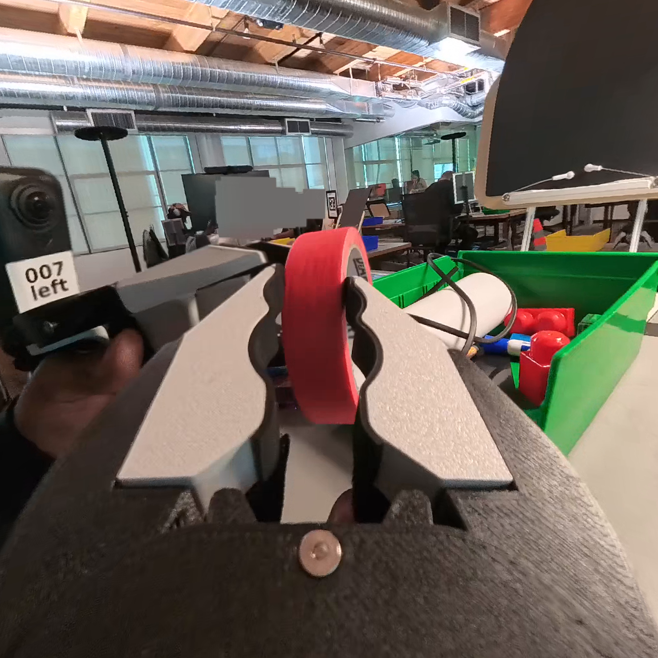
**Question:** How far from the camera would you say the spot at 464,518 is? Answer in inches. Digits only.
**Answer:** 2.5

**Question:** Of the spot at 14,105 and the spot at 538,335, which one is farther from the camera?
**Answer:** spot at 14,105

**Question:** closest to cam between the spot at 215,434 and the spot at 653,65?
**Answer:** spot at 215,434

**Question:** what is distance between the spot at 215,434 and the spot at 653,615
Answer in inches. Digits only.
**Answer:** 8.4

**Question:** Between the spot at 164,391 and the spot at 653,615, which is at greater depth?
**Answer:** spot at 653,615

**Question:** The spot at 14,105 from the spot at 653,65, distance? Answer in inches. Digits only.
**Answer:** 247.3

